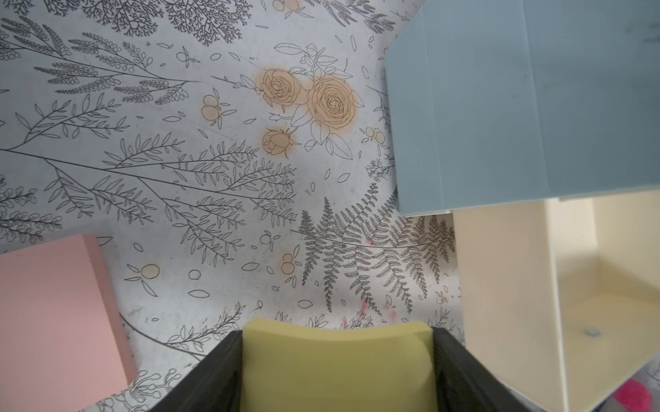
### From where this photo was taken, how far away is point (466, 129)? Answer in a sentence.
Relative to the camera, point (466, 129) sits at a depth of 13.0 cm.

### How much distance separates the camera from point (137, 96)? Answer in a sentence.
From where the picture was taken, point (137, 96) is about 13.8 cm away.

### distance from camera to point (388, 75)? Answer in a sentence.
From the lens, point (388, 75) is about 19.2 cm away.

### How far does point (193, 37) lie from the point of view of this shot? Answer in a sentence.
Point (193, 37) has a depth from the camera of 15.2 cm.

